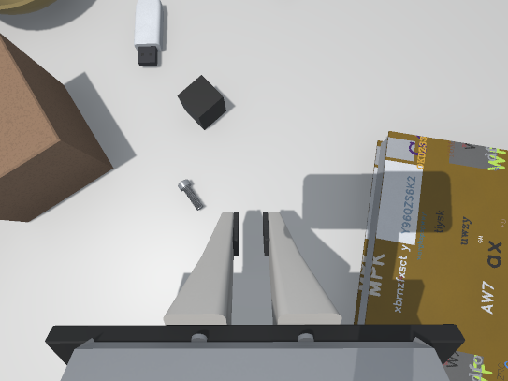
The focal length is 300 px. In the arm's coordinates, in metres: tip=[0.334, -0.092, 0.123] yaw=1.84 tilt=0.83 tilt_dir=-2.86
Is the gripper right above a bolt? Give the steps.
Bolt: at (190, 194)
Spot straight below the gripper: (251, 223)
Gap right in the image ≈ -0.038 m
Gap up in the image ≈ 0.019 m
Image right, in the arm's axes = (cos(yaw), sin(yaw)) = (cos(1.84), sin(1.84)) = (-0.266, 0.964)
Image up, in the arm's axes = (-sin(yaw), cos(yaw)) = (-0.964, -0.266)
Move = gap right × image right + gap up × image up = -0.038 × (-0.266, 0.964) + 0.019 × (-0.964, -0.266) = (-0.008, -0.042) m
Goal = tip + move = (0.334, -0.092) + (-0.008, -0.042) = (0.326, -0.134) m
Distance to move = √((-0.008)² + (-0.042)²) = 0.043 m
Lined up (within 0.02 m)? 0.043 ≥ 0.02, so no
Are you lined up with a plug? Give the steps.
Plug: at (149, 30)
Spot straight below the gripper: (251, 223)
Gap right in the image ≈ -0.067 m
Gap up in the image ≈ 0.129 m
Image right, in the arm's axes = (cos(yaw), sin(yaw)) = (cos(1.84), sin(1.84)) = (-0.266, 0.964)
Image up, in the arm's axes = (-sin(yaw), cos(yaw)) = (-0.964, -0.266)
Move = gap right × image right + gap up × image up = -0.067 × (-0.266, 0.964) + 0.129 × (-0.964, -0.266) = (-0.107, -0.099) m
Goal = tip + move = (0.334, -0.092) + (-0.107, -0.099) = (0.227, -0.191) m
Distance to move = √((-0.107)² + (-0.099)²) = 0.146 m
Lined up (within 0.02 m)? 0.146 ≥ 0.02, so no
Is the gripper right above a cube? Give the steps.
Cube: at (202, 102)
Spot straight below the gripper: (251, 223)
Gap right in the image ≈ -0.029 m
Gap up in the image ≈ 0.072 m
Image right, in the arm's axes = (cos(yaw), sin(yaw)) = (cos(1.84), sin(1.84)) = (-0.266, 0.964)
Image up, in the arm's axes = (-sin(yaw), cos(yaw)) = (-0.964, -0.266)
Move = gap right × image right + gap up × image up = -0.029 × (-0.266, 0.964) + 0.072 × (-0.964, -0.266) = (-0.062, -0.047) m
Goal = tip + move = (0.334, -0.092) + (-0.062, -0.047) = (0.272, -0.139) m
Distance to move = √((-0.062)² + (-0.047)²) = 0.078 m
Lined up (within 0.02 m)? 0.078 ≥ 0.02, so no
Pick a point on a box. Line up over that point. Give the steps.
Box: at (12, 136)
Spot straight below the gripper: (251, 223)
Gap right in the image ≈ -0.114 m
Gap up in the image ≈ 0.040 m
Image right, in the arm's axes = (cos(yaw), sin(yaw)) = (cos(1.84), sin(1.84)) = (-0.266, 0.964)
Image up, in the arm's axes = (-sin(yaw), cos(yaw)) = (-0.964, -0.266)
Move = gap right × image right + gap up × image up = -0.114 × (-0.266, 0.964) + 0.040 × (-0.964, -0.266) = (-0.008, -0.121) m
Goal = tip + move = (0.334, -0.092) + (-0.008, -0.121) = (0.326, -0.213) m
Distance to move = √((-0.008)² + (-0.121)²) = 0.121 m
Already lined up (within 0.02 m)? 0.121 ≥ 0.02, so no
